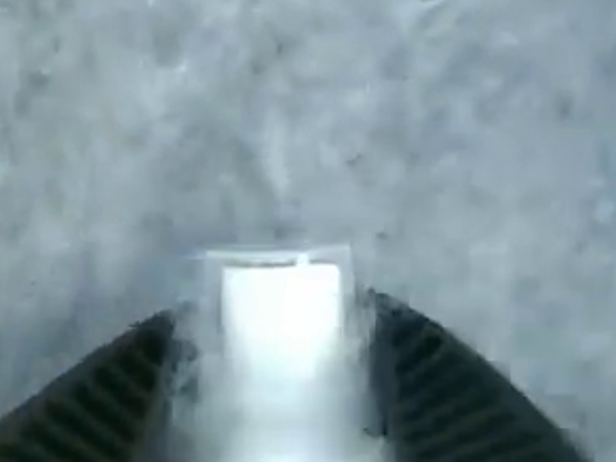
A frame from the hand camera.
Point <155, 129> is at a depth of 12.0 cm.
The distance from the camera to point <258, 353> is 11.5 cm.
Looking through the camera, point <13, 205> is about 11.9 cm away.
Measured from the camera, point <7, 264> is 11.9 cm away.
